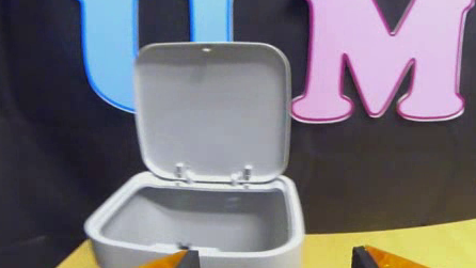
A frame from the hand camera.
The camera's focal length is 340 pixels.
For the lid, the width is 20.3 centimetres.
